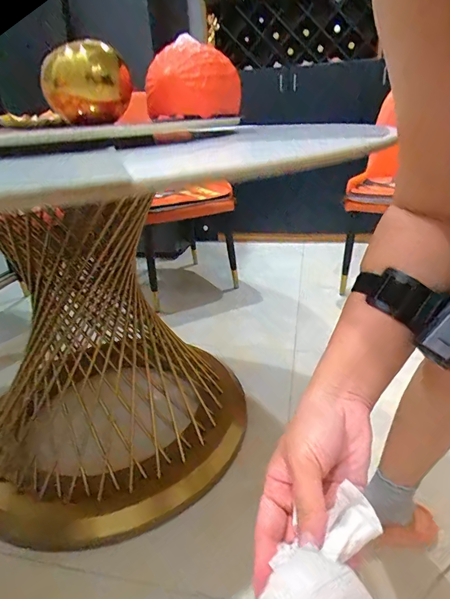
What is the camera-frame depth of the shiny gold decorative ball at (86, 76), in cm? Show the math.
Opposite edges: (39, 81), (131, 81)
Physical size across the line of sight ≈ 13.6 cm
Apparent size = 131 − 39 = 92 px
Focal length ≈ 390 px
Distance = focal length × physical size ÷ apparent size = 390 × 13.6 ÷ 92 = 57.7 cm
